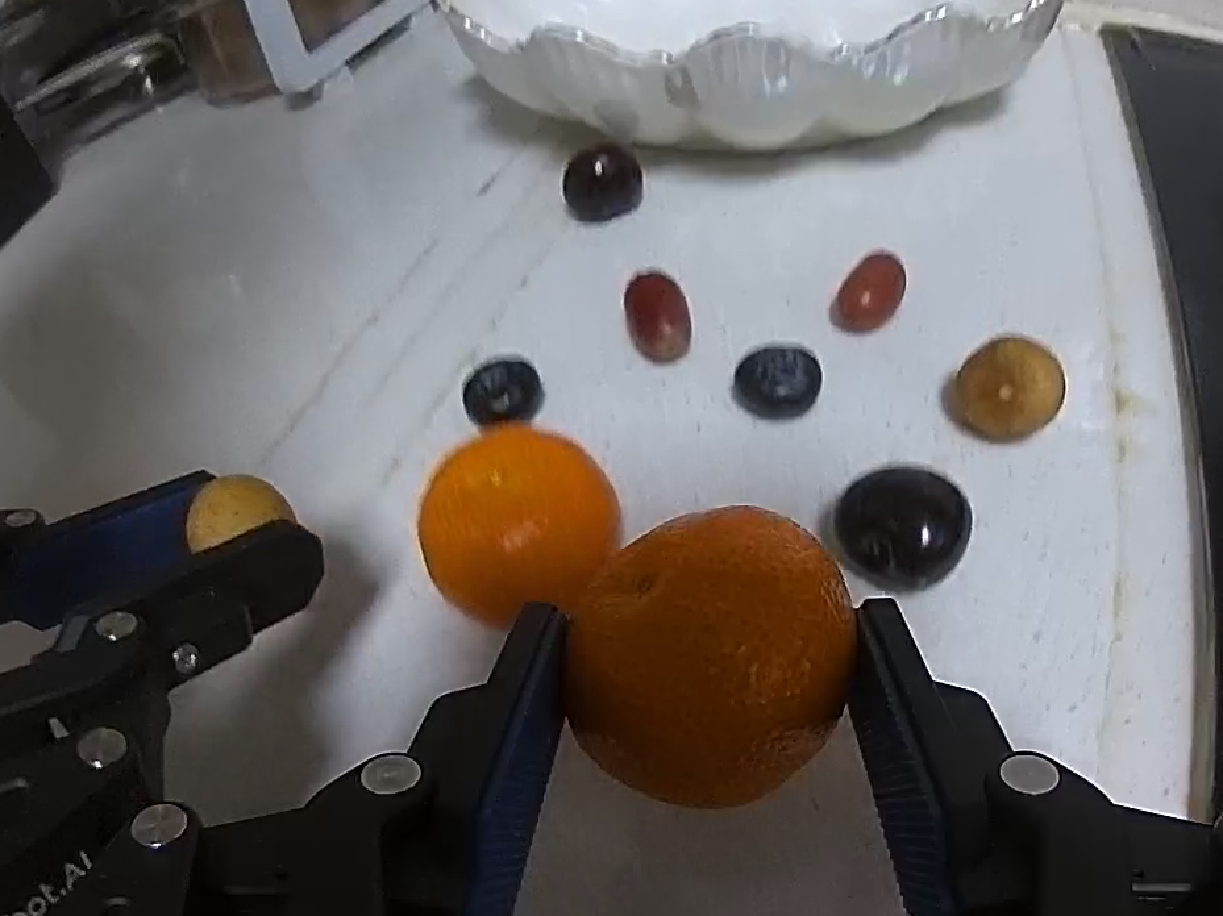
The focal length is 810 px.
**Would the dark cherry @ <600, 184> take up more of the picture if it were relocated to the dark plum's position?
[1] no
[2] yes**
2

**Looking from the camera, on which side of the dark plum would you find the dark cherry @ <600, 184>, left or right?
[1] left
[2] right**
1

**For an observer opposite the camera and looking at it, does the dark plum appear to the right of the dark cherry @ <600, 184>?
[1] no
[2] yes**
1

